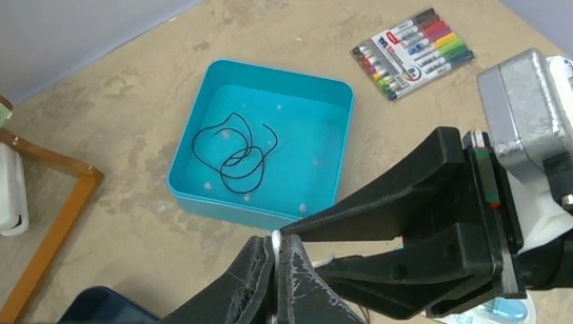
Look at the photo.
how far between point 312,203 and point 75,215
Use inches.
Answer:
10.6 in
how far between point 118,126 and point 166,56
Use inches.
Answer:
4.8 in
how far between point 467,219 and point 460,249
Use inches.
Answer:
0.9 in
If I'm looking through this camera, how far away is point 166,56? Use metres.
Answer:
0.635 m
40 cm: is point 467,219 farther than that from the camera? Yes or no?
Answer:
No
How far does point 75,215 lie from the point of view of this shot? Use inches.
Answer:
20.1 in
